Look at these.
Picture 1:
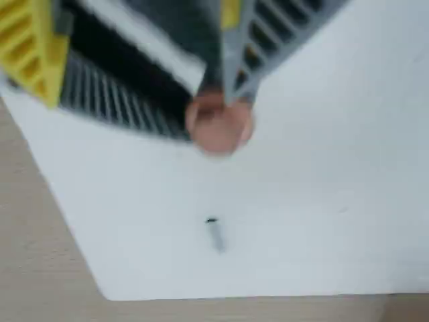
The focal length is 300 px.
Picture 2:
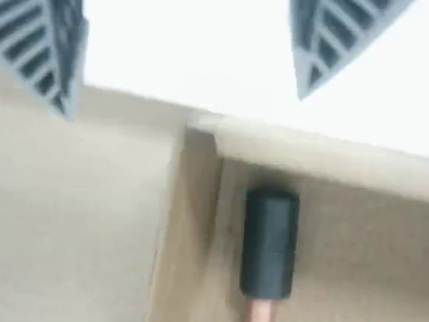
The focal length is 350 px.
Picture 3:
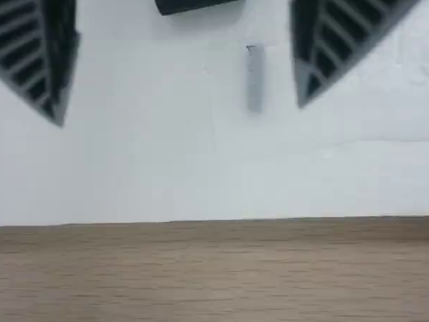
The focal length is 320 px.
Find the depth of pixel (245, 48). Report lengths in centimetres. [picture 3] 27.2
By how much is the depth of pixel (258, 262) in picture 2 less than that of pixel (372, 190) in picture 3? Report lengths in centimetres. 4.7
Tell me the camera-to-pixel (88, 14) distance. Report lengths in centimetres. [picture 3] 29.2
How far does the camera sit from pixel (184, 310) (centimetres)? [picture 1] 30.4
